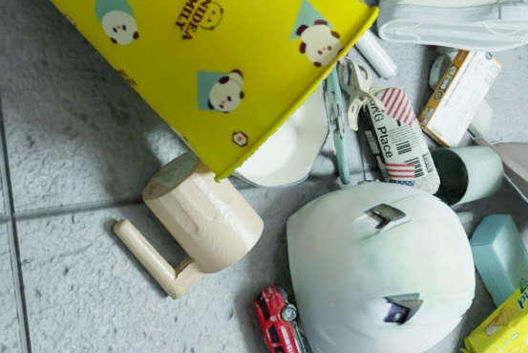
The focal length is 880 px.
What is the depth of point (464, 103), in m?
1.283
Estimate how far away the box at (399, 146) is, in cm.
117.3
